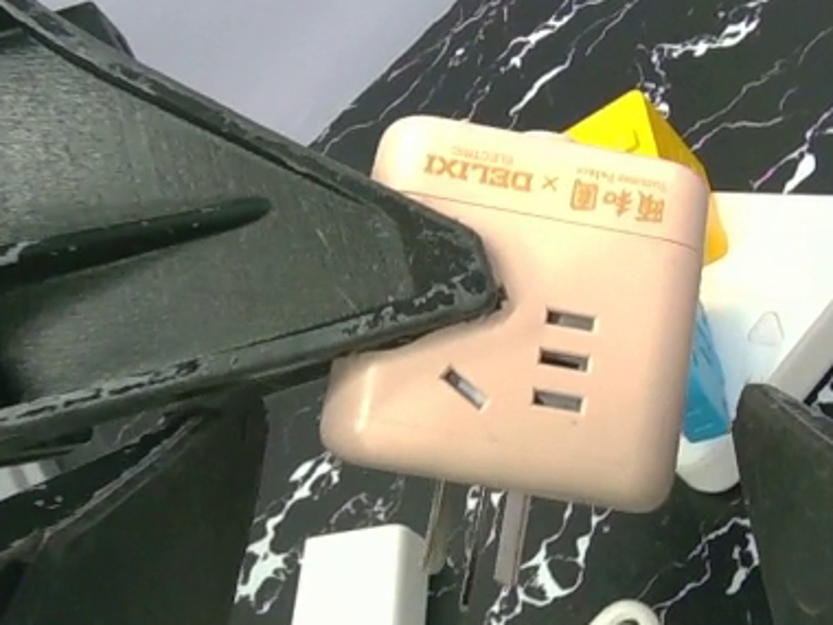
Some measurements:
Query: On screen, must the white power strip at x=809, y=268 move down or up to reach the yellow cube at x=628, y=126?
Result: Up
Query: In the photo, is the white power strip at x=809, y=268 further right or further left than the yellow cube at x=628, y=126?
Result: Right
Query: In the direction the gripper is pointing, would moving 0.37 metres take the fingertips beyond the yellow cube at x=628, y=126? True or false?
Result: True
